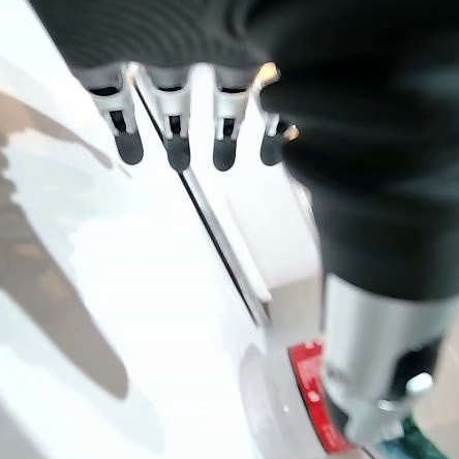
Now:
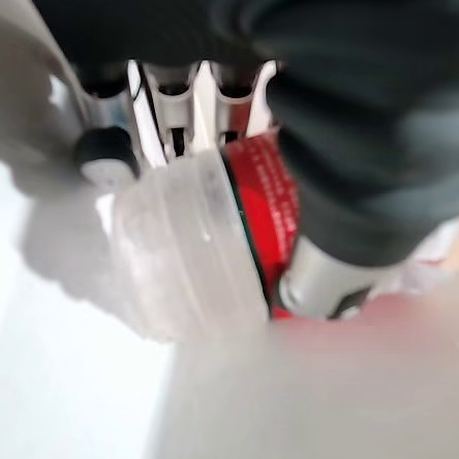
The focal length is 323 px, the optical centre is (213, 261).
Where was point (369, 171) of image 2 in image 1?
on the gripper
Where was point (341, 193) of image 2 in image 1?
on the gripper
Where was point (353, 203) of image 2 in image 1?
on the gripper
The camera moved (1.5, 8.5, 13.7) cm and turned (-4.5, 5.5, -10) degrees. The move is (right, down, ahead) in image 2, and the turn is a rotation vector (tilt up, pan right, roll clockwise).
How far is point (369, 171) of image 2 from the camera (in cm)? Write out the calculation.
Same point in image 1: it moves with the camera, so can't triangulate
Estimated depth ≈ 5.5 cm
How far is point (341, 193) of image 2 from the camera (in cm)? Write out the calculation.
Same point in image 1: it moves with the camera, so can't triangulate
Estimated depth ≈ 5.9 cm
